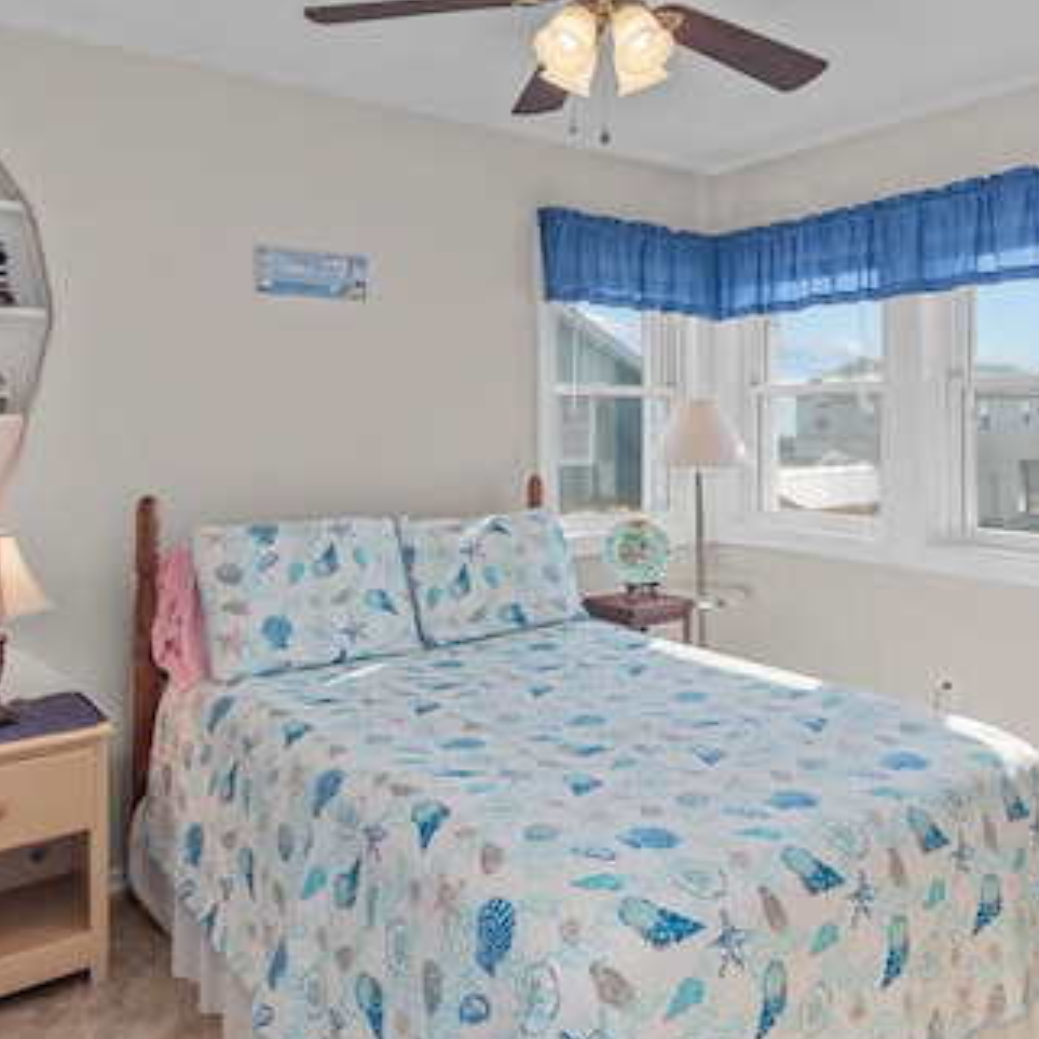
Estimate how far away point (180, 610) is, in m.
2.832
